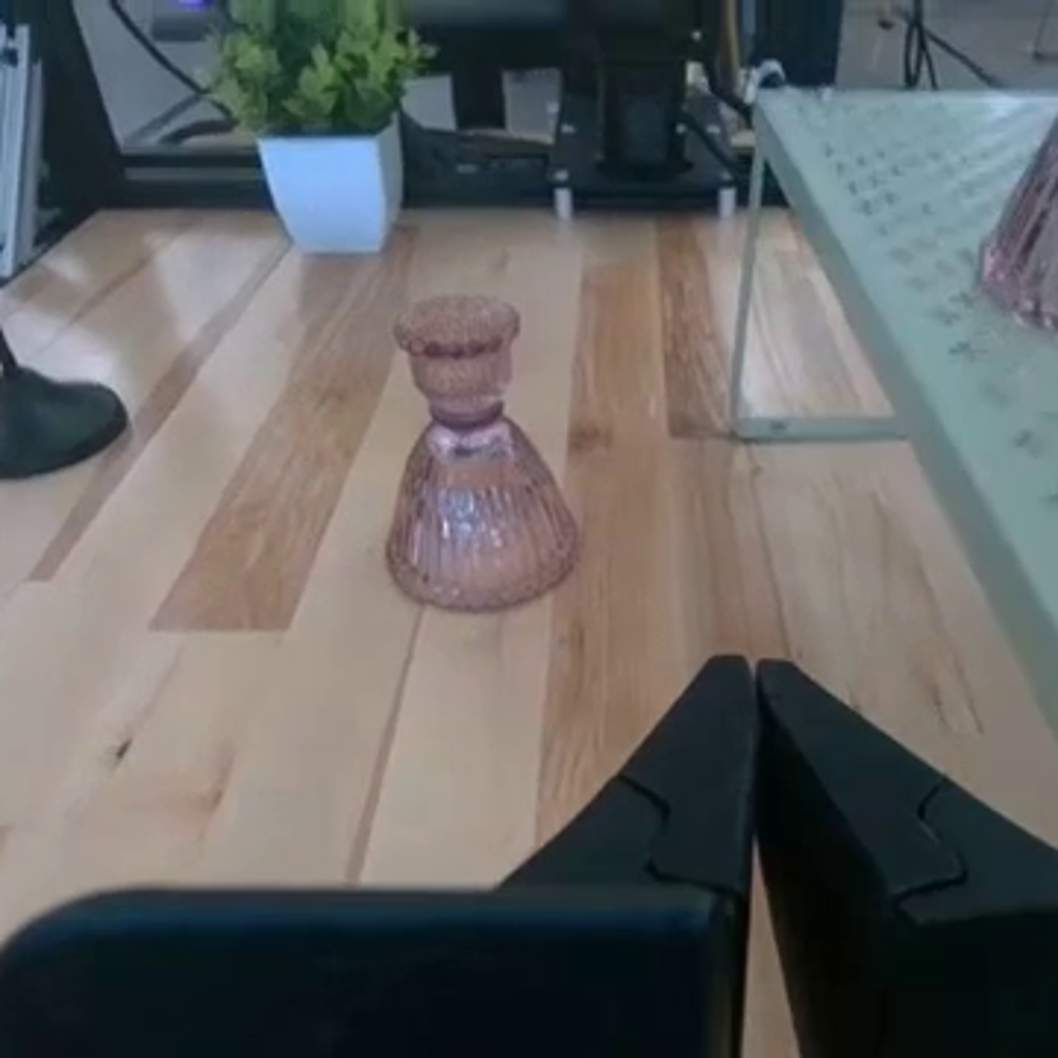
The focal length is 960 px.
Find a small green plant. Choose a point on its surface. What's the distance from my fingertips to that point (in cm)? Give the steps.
Where the fingertips would meet: pixel (755, 699), depth ≈ 10.9 cm
Small green plant: pixel (318, 57), depth ≈ 48.9 cm
Ahead = object depth - fingertip depth = 48.9 - 10.9 = 38.0 cm
Right of the fingertips ≈ -18.7 cm
Down from the fingertips ≈ -26.4 cm
Total distance = √(ahead² + right² + down²) = √(38.0² + (-18.7)² + (-26.4)²) = 49.9 cm
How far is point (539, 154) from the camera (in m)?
0.64
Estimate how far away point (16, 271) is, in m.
0.54
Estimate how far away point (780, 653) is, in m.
0.31
